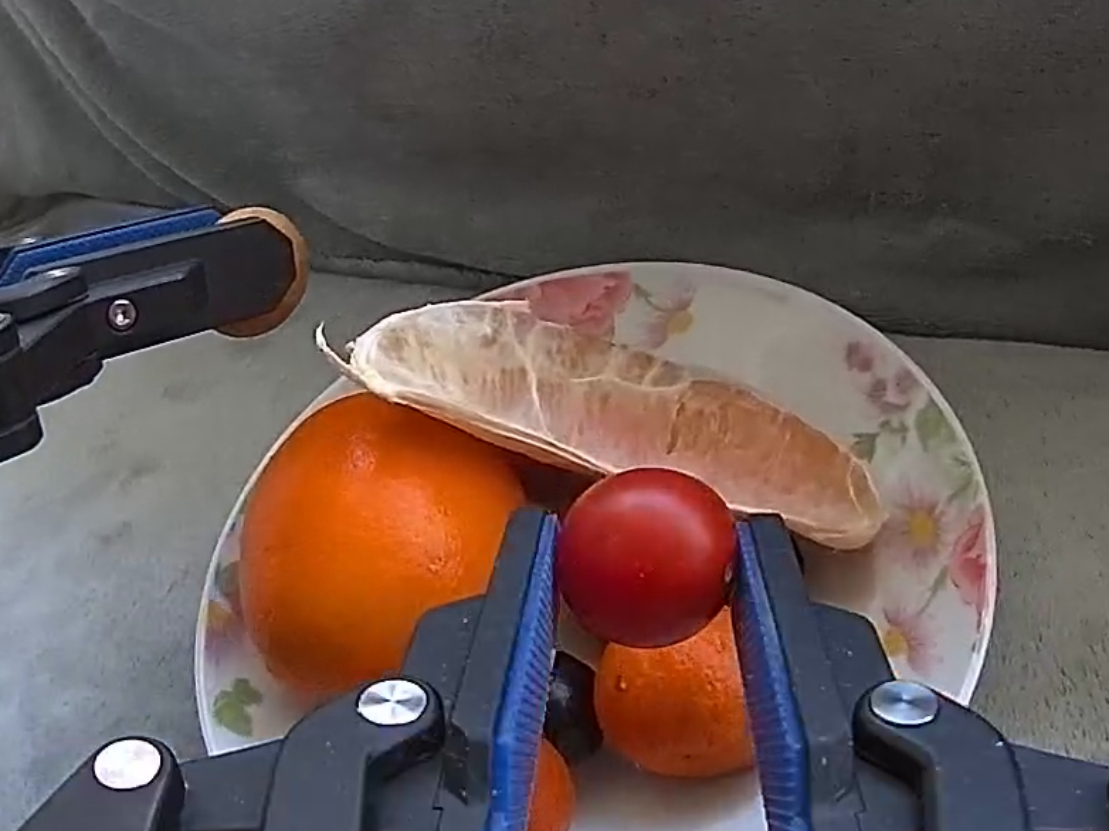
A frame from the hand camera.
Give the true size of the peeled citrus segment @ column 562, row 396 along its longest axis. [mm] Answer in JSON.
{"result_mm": 107}
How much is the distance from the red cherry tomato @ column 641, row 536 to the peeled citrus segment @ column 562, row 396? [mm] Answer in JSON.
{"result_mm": 67}
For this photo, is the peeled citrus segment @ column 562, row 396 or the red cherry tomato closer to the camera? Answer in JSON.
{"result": "red cherry tomato"}
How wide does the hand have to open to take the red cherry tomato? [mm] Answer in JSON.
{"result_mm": 23}
